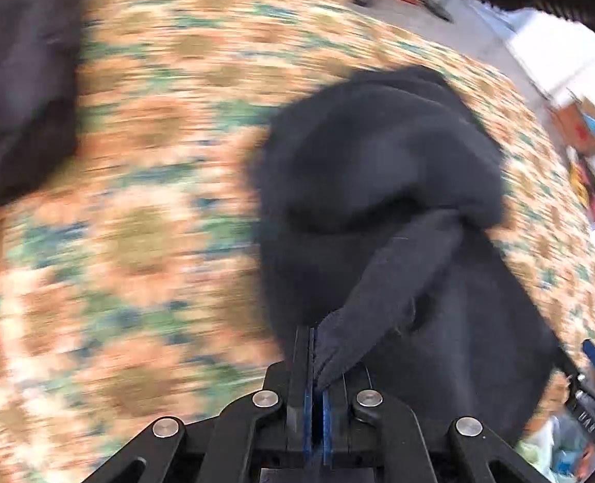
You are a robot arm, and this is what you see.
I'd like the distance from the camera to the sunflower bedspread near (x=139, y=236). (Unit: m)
0.185
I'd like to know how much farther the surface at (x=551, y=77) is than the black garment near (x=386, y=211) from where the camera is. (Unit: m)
1.905
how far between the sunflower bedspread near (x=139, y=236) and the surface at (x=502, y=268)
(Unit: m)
0.308
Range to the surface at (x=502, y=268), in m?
0.259
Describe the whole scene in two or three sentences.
A black gripper at the bottom of the view is holding part of a piece of dark fabric that lies on a sunflower-patterned cover. More dark fabric is visible at the upper left. The image is somewhat blurry, and there is some clutter beyond the cover on the right.
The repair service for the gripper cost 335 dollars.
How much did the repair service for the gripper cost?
335 dollars
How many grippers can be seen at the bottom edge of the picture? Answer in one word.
One
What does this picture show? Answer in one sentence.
It shows a black gripper pinching a dark cloth over a surface covered in a sunflower print.
